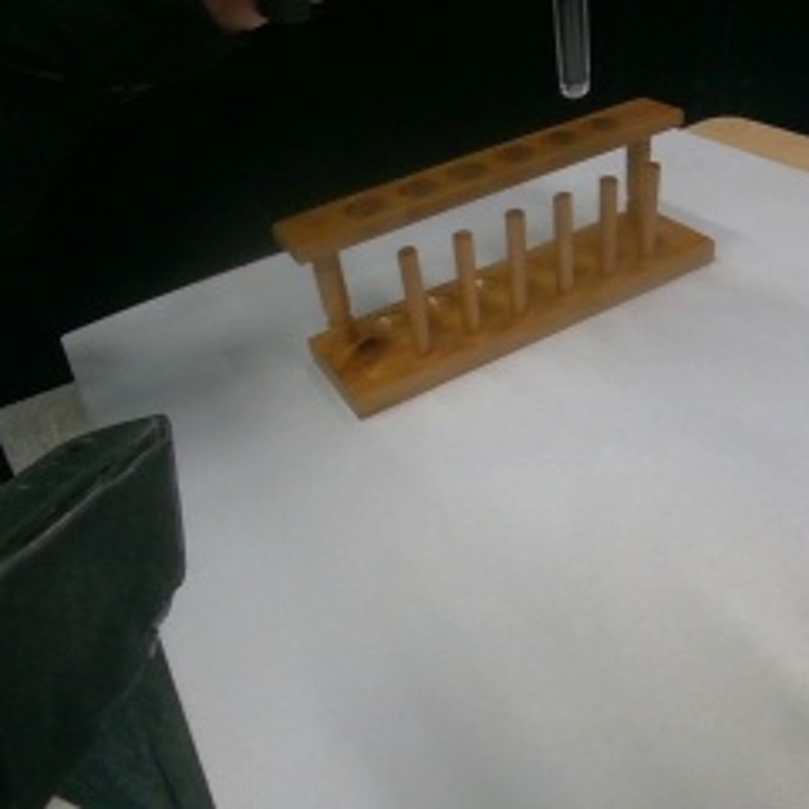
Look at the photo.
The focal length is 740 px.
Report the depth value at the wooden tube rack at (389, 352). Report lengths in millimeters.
~387 millimeters
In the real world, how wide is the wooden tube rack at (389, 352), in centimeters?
~10.4 centimeters
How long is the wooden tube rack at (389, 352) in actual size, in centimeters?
~19.8 centimeters
